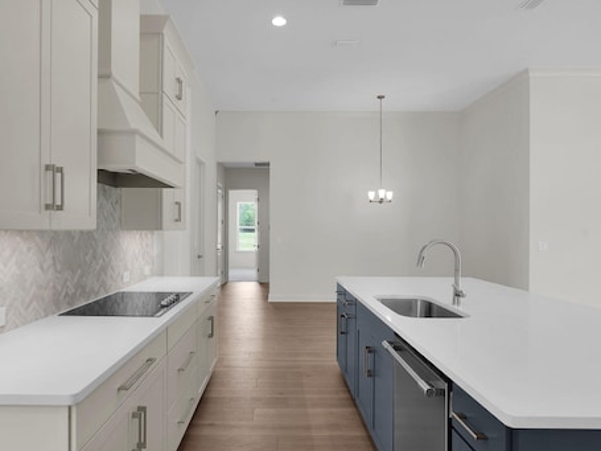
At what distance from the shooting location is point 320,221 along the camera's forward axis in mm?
7534

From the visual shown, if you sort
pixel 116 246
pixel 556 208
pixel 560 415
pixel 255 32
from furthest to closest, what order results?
pixel 556 208 → pixel 255 32 → pixel 116 246 → pixel 560 415

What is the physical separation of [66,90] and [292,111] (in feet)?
20.4

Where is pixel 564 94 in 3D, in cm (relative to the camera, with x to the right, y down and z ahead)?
(341, -170, 561)

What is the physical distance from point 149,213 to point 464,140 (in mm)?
6283

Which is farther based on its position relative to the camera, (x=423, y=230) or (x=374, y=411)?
(x=423, y=230)

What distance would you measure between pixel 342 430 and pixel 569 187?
4745mm

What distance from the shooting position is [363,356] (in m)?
2.65

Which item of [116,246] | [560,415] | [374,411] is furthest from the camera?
[116,246]

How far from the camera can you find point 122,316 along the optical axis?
6.40ft

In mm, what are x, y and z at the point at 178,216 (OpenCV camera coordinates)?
(-963, -73, 3211)

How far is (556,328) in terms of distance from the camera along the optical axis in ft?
6.15

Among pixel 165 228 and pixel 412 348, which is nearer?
pixel 412 348

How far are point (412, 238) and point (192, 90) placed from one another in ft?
15.2

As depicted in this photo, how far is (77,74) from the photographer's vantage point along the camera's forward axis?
1.58 m

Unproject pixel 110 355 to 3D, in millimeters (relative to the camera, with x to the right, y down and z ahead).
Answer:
(-645, 438, 1361)

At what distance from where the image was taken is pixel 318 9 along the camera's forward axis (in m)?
3.91

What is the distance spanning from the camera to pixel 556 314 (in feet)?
7.18

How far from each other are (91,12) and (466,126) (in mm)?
6930

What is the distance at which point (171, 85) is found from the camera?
2.76 m

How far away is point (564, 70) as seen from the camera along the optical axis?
558 centimetres

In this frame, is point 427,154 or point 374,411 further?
point 427,154

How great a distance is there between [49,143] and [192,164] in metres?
3.89
